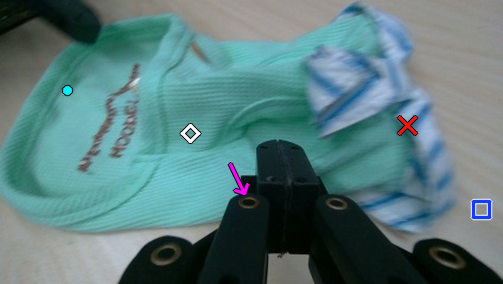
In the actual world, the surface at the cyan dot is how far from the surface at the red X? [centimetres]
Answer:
24.2 centimetres.
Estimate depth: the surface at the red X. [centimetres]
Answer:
13.6 centimetres.
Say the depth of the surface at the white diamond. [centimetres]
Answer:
15.1 centimetres.
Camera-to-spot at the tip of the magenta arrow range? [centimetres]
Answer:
7.4 centimetres.
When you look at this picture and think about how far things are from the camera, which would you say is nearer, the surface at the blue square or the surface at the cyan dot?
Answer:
The surface at the blue square.
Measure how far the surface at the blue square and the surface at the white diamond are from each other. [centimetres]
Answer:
15.6 centimetres.
